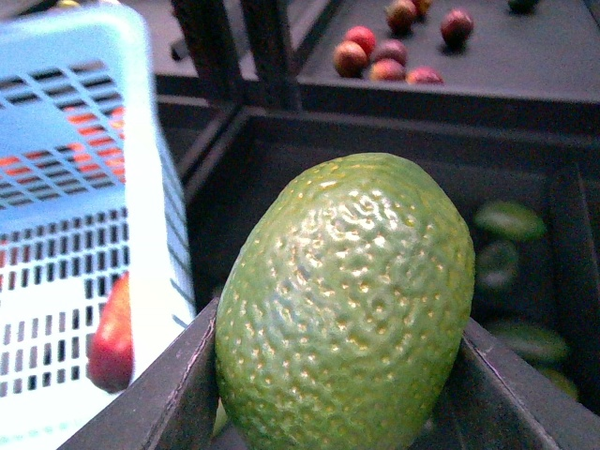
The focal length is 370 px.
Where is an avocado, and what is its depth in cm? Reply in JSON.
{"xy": [347, 273], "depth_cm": 6.9}
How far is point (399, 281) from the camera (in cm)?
6.9
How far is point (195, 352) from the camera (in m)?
0.072
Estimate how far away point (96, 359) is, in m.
0.311
